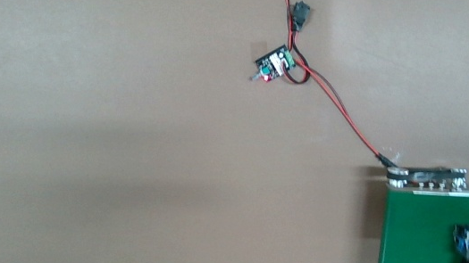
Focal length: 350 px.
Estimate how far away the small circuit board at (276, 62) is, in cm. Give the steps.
True size ≈ 5.7 cm
Opposite edges: (255, 75), (291, 55)
Size in the image = √((291 - 255)² + (75 - 55)²) = 41 px
Distance = focal length × true size / size in the image = 350 × 5.7 / 41 = 48.7 cm
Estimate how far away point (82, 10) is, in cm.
48.7
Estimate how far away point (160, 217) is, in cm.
54.2
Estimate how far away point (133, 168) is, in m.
0.53
